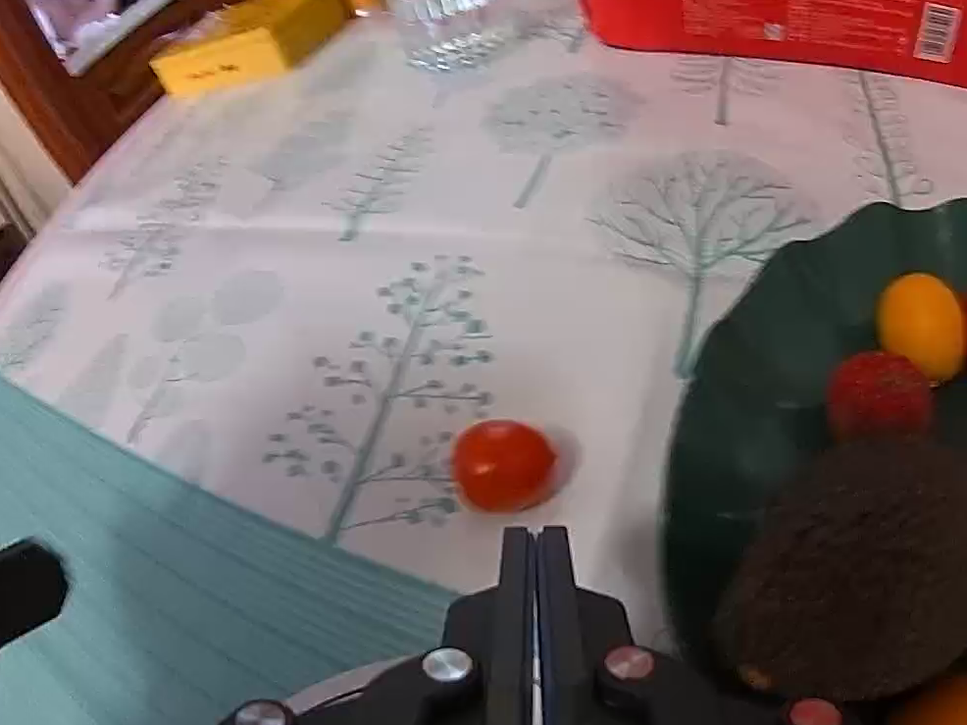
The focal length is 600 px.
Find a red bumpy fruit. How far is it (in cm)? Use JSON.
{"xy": [881, 396], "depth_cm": 14.8}
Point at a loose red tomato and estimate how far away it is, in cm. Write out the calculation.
Location: (503, 466)
Endpoints: (450, 466), (563, 466)
Size in pixels = 563 - 450 = 113 px
Actual size ≈ 3.3 cm
Distance from the camera = focal length × actual size / size in pixels = 600 × 3.3 / 113 = 17.5 cm
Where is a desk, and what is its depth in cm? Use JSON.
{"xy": [351, 259], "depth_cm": 26.1}
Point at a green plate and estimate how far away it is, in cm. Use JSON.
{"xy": [764, 318], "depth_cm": 17.6}
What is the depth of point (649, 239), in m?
0.232
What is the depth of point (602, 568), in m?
0.167
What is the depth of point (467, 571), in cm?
17.3
